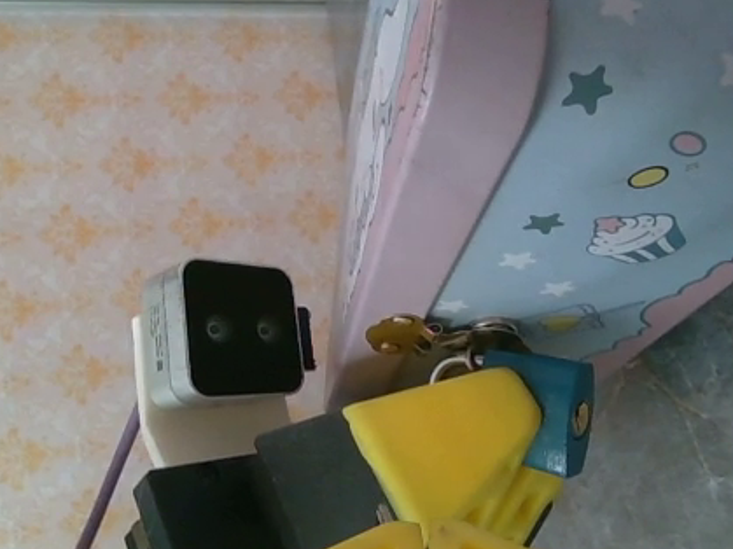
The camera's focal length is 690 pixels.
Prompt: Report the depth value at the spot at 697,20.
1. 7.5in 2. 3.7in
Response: 2

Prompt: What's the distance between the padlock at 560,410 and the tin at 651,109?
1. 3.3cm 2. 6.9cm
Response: 2

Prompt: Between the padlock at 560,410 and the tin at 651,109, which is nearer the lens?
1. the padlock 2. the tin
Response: 2

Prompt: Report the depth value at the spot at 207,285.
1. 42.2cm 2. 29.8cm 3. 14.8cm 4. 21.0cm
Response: 4

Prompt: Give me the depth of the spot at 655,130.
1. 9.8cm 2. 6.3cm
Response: 1

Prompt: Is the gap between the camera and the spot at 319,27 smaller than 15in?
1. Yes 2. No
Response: 2

